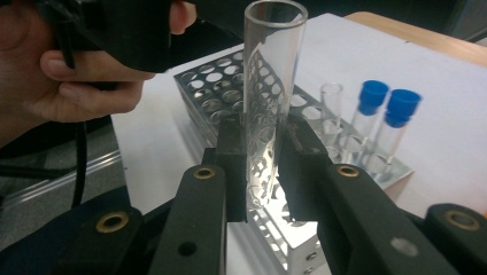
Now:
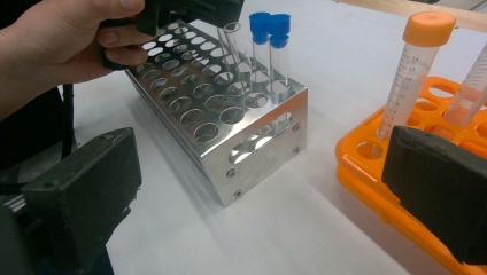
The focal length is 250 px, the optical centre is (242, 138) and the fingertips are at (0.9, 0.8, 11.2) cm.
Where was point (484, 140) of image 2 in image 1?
out of view
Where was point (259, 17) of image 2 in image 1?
[374, 87]
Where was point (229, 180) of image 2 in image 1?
[306, 262]
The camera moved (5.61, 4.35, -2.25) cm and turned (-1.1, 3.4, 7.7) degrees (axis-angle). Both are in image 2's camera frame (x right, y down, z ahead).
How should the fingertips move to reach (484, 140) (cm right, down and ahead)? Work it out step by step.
Match in image 1: out of view, so can't triangulate
Estimated depth ≈ 16.4 cm
Right of the camera = (x - centre x) × depth / focal length = (484 - 242) × 16.4 / 250 = 15.9 cm
Down from the camera = (y - centre y) × depth / focal length = (140 - 138) × 16.4 / 250 = 0.1 cm
From the fingertips = (right, down, depth) - fingertips = (15.9, 0.1, 16.4) - (0.9, 0.8, 11.2) = (15.0, -0.7, 5.2) cm
Between the fingers? no
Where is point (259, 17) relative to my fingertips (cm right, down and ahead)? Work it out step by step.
Match in image 1: (374, 87)
Lens distortion: small
With the camera's turn undone = (374, 87) rotated by (1.1, -3.4, -7.7) degrees = (348, 68)
Disparity in x = 348 - 259 = 89 px
Pixels from centre = 348 - 242 = 106 px
Depth = (focal length × move right - pixels from centre × move ahead) / disparity = (250 × 5.61 - 106 × (-2.25)) / 89 = (1402.5 - (-238.5)) / 89 = 1641 / 89 = 18.4 cm
Right of the camera = (x - centre x) × depth / focal length = (259 - 242) × 18.4 / 250 = 1.3 cm
Down from the camera = (y - centre y) × depth / focal length = (17 - 138) × 18.4 / 250 = -8.9 cm
From the fingertips = (right, down, depth) - fingertips = (1.3, -8.9, 18.4) - (0.9, 0.8, 11.2) = (0.4, -9.7, 7.2) cm
Between the fingers? no
